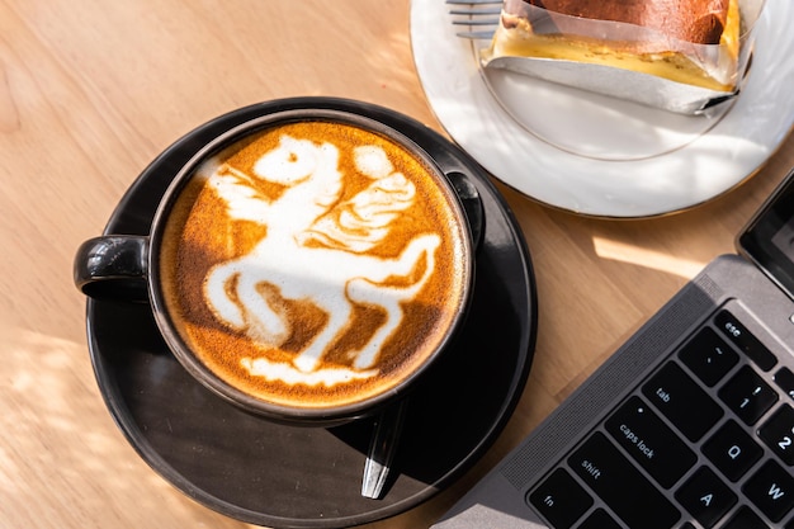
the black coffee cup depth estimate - 43.3 cm
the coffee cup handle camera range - 42.7 cm
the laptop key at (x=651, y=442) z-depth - 45.3 cm
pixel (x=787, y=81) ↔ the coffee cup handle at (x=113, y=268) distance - 24.0 cm
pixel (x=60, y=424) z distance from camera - 47.7 cm
